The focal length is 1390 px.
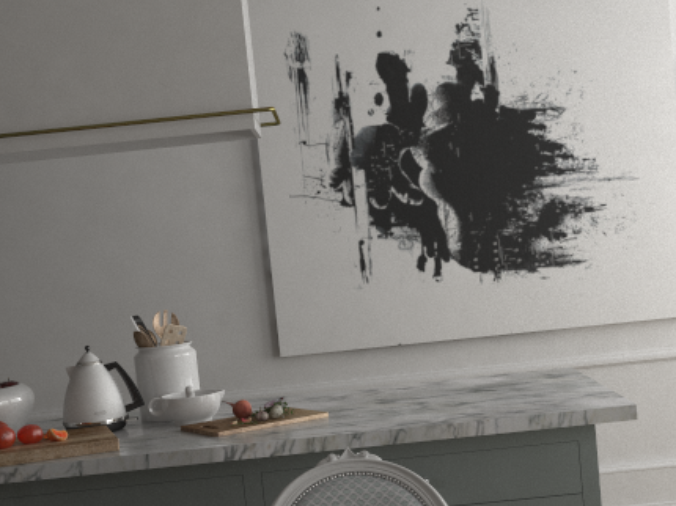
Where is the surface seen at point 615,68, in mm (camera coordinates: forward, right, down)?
(5190, 1018, -674)

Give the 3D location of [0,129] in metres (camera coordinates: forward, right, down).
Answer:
(3.63, -0.87, -0.32)

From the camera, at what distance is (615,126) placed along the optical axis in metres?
5.19

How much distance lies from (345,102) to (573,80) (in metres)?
0.84

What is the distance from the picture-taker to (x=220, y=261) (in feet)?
17.2

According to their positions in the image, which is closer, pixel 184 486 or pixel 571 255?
pixel 184 486

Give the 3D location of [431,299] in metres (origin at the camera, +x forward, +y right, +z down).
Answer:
(5.20, 0.35, 0.17)

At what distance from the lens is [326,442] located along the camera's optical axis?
3.29 m

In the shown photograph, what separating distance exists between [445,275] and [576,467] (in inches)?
73.6

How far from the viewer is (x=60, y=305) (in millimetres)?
5226

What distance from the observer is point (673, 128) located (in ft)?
17.0

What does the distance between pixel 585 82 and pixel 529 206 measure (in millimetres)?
496

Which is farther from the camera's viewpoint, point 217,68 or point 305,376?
point 305,376

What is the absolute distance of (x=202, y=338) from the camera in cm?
523

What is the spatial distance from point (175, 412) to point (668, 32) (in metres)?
2.54

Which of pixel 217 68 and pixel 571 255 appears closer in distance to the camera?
pixel 217 68

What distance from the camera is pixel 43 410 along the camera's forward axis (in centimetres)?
523

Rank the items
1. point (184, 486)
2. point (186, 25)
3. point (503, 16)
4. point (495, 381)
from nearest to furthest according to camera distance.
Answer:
1. point (184, 486)
2. point (186, 25)
3. point (495, 381)
4. point (503, 16)

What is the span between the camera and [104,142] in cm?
363

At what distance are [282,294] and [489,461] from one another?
193 centimetres

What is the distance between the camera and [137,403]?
12.3 ft

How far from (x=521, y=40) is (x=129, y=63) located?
1988mm

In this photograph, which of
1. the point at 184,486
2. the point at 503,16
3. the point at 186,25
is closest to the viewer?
the point at 184,486
